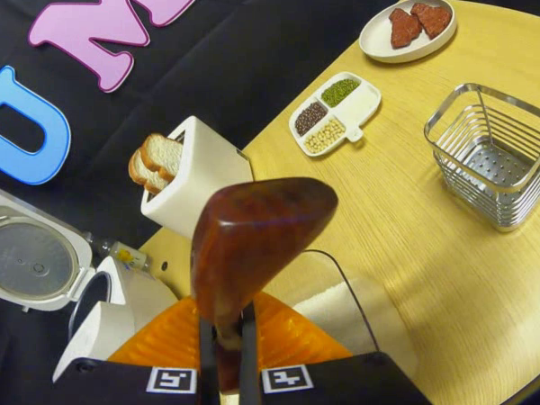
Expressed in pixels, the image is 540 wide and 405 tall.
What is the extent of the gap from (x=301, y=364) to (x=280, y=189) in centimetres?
6.9

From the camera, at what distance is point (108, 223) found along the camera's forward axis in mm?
794

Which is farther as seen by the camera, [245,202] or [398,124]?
[398,124]

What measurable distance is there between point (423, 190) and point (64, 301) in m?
0.659

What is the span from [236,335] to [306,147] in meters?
0.390

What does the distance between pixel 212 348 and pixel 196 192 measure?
0.323 meters

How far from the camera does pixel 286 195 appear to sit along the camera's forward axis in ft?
0.271

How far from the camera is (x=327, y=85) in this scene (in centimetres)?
49.4

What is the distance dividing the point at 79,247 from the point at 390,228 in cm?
50.3

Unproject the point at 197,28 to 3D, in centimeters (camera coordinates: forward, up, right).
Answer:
(51.4, 43.4, -14.9)

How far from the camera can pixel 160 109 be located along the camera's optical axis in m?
0.620

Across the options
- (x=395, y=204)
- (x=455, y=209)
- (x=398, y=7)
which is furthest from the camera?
(x=398, y=7)

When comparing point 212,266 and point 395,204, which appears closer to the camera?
point 212,266

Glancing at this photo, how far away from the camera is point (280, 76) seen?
2.098 ft

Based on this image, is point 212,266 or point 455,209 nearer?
point 212,266

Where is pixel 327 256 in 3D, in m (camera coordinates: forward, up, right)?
(0.343, -0.076, 0.071)

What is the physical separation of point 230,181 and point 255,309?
32.8 centimetres

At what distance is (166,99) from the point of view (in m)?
0.608

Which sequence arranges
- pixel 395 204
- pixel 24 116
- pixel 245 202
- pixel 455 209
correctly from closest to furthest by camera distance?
pixel 245 202, pixel 455 209, pixel 395 204, pixel 24 116

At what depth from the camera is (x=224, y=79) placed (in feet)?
2.008

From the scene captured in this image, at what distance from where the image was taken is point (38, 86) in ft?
1.583

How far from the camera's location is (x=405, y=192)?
30.9cm

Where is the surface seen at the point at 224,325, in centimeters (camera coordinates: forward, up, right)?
(11.1, -5.9, -1.7)
